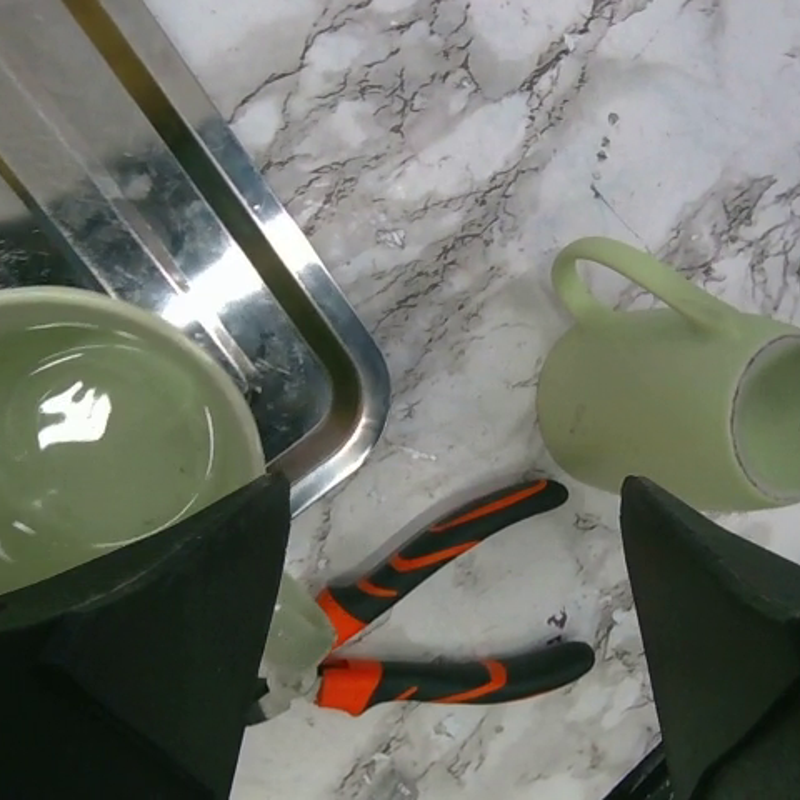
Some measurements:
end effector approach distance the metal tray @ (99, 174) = 118 millimetres
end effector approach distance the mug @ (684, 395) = 60 millimetres
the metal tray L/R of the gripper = left
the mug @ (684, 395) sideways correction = right by 73 millimetres
